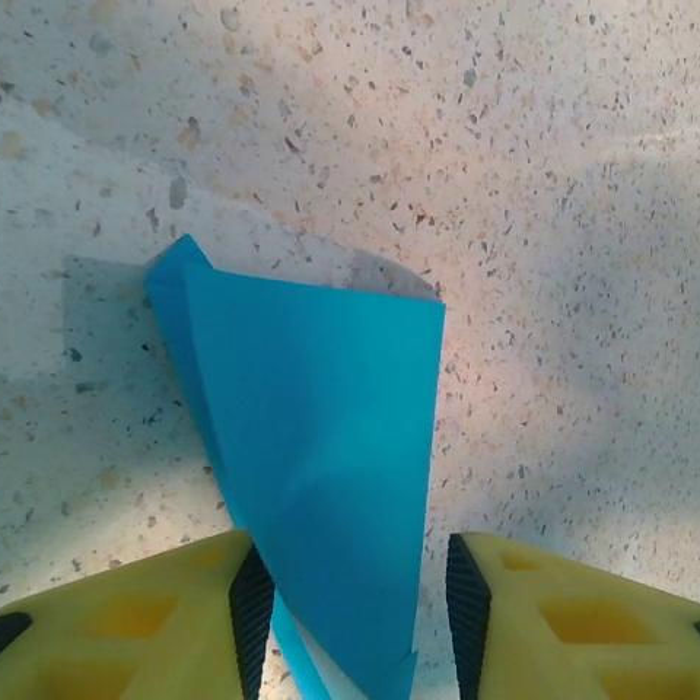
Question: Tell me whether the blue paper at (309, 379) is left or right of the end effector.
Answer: Left, no doubt.

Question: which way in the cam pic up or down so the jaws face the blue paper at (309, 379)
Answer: It's up.

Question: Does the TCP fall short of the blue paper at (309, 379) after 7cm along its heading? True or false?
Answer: false

